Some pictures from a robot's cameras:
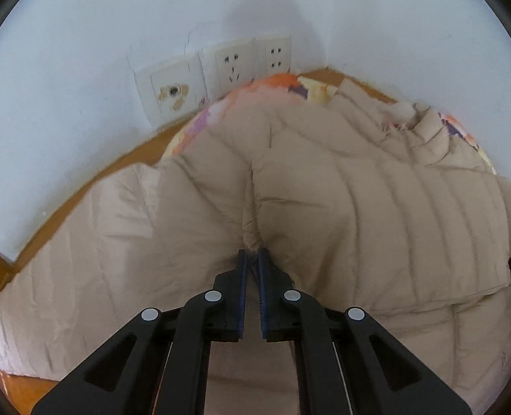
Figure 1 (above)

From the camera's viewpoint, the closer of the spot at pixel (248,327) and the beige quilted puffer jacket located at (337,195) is the spot at pixel (248,327).
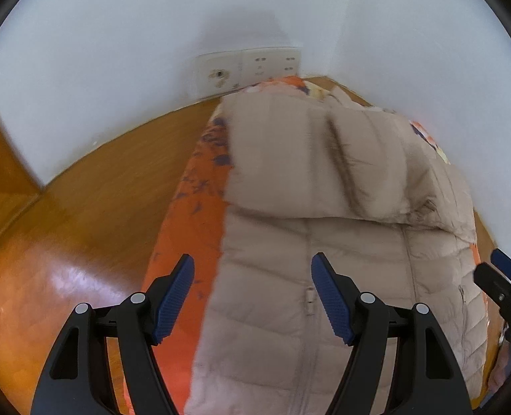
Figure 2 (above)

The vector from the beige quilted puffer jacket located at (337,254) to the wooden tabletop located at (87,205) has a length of 300 millimetres.
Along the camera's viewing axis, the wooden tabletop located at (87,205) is 195 millimetres out.
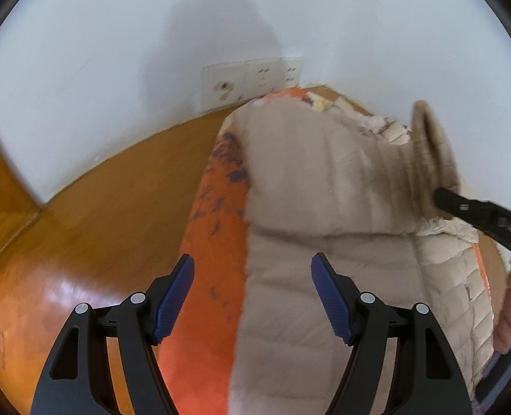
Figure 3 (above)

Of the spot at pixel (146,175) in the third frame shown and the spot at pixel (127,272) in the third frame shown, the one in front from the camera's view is the spot at pixel (127,272) in the third frame shown.
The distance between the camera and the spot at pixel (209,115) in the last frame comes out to 341 millimetres.
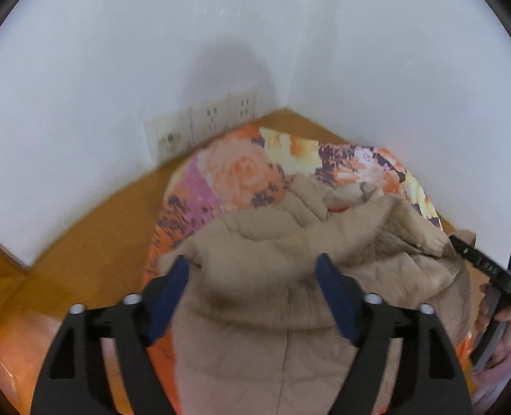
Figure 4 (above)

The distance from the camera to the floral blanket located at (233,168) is 320 millimetres.
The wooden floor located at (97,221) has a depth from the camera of 275 millimetres.
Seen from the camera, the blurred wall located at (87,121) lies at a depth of 198 millimetres.
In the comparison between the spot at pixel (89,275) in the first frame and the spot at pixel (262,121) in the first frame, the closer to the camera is the spot at pixel (89,275) in the first frame.
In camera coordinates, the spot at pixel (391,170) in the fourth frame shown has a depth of 379 millimetres.
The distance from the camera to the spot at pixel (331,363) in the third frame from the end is 130 millimetres.
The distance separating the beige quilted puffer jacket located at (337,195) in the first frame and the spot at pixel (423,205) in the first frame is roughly 103 millimetres.
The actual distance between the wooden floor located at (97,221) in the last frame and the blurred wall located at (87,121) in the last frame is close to 171 millimetres.
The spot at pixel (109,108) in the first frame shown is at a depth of 182 millimetres.
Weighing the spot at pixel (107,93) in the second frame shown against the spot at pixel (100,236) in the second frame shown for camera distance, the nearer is the spot at pixel (100,236) in the second frame shown.
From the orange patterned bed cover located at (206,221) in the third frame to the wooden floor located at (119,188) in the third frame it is 139 millimetres.
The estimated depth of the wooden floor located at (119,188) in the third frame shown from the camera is 225 millimetres.
